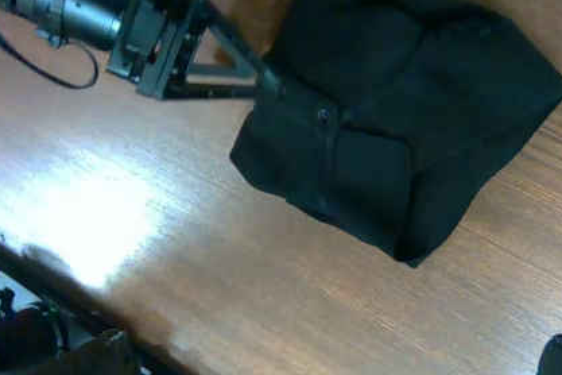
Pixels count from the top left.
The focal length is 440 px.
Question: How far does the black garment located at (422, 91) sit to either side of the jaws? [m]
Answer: That's 0.061 m to the right.

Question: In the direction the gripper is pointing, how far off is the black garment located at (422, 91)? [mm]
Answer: Around 250 mm forward.

